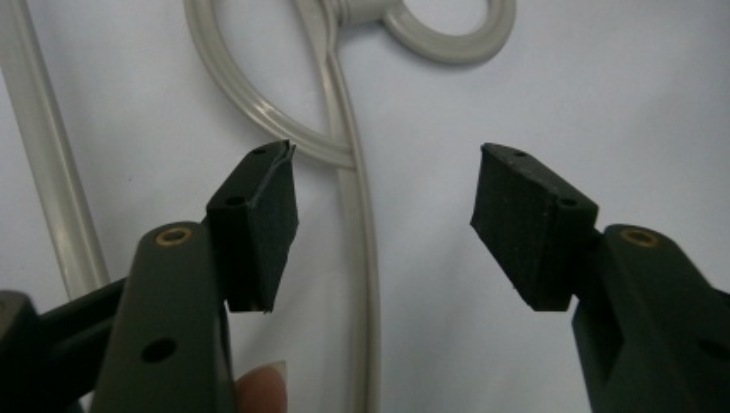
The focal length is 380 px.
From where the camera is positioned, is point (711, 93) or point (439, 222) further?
point (711, 93)

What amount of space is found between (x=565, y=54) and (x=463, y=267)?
0.109 meters

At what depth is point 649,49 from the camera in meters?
0.175

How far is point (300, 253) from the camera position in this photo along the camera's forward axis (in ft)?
0.440

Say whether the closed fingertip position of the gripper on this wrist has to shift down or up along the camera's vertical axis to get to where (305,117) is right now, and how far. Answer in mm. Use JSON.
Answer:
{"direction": "up", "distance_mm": 29}

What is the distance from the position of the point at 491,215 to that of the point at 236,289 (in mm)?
67

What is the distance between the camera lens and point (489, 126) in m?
0.155

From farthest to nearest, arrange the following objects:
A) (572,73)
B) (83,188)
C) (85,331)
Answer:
(572,73), (83,188), (85,331)

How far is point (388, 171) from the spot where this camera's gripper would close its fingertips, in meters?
0.038

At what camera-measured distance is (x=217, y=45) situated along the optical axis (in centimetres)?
13.7

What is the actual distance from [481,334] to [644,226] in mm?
88

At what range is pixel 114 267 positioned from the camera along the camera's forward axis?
0.124 metres

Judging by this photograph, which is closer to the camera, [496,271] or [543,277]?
[543,277]

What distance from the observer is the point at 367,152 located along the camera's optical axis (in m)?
0.145

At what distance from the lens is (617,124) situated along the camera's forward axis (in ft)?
0.541

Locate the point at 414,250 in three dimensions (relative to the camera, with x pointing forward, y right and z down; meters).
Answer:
(0.141, 0.018, 0.016)

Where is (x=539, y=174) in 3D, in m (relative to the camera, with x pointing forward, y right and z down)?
(0.086, 0.040, -0.007)

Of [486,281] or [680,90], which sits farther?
[680,90]

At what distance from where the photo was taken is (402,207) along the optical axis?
14.3 centimetres

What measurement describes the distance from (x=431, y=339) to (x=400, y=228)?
42 millimetres

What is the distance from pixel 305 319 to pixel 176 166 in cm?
7.1

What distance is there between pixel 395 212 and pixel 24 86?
0.451 feet

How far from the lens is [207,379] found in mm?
48

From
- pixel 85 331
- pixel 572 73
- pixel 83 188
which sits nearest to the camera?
pixel 85 331

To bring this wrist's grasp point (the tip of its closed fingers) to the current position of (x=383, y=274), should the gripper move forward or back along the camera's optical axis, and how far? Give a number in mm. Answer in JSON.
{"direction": "forward", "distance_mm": 30}

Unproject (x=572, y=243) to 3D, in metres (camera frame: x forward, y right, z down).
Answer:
(0.078, 0.043, 0.008)

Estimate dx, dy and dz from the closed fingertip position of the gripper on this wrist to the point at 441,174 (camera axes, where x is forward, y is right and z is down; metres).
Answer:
(0.040, 0.025, -0.008)
